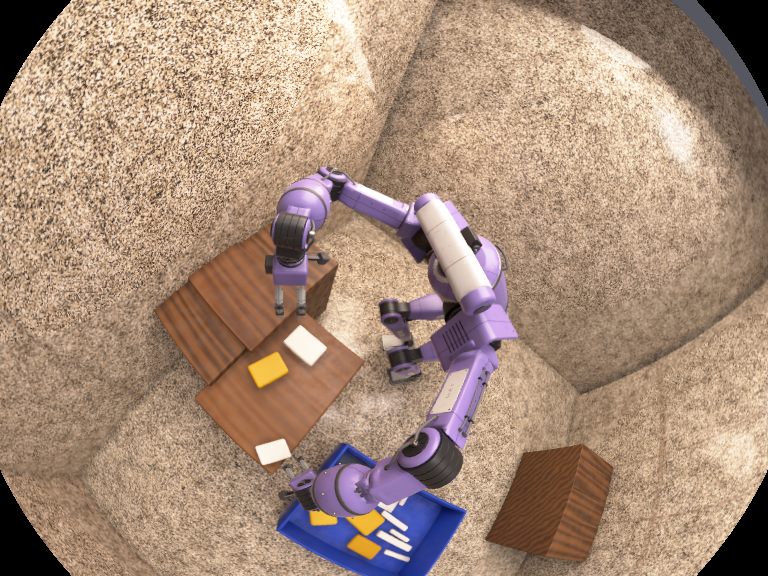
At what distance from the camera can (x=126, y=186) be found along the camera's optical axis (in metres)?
0.389

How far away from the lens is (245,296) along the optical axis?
885mm

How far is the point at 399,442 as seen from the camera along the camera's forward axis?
1195mm

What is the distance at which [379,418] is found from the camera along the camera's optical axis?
4.070 ft

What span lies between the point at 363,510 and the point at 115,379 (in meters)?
1.154

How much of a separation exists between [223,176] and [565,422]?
271.0 cm

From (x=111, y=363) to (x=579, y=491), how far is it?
2290 millimetres

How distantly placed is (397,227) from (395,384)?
3.005ft

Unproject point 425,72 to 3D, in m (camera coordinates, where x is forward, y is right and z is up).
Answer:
(1.063, 0.232, 1.205)

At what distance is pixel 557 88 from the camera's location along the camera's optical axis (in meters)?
0.765

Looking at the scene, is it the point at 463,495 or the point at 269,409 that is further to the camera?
the point at 463,495

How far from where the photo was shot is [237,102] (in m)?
0.534

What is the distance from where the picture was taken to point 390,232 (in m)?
1.973

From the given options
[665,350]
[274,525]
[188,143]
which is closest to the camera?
[188,143]

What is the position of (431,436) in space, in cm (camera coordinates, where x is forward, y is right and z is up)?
(37.7, 8.0, -25.1)

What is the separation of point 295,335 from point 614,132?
68.39 inches

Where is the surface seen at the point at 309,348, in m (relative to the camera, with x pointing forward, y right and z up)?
(0.891, -0.272, -0.221)

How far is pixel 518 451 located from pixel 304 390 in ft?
4.935

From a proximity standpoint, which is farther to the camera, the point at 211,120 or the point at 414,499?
the point at 414,499

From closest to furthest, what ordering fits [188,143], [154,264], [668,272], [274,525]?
[188,143] → [154,264] → [274,525] → [668,272]

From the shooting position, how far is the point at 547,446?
4.600 feet

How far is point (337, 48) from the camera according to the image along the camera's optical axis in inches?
25.15

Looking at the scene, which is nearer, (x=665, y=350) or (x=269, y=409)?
(x=269, y=409)
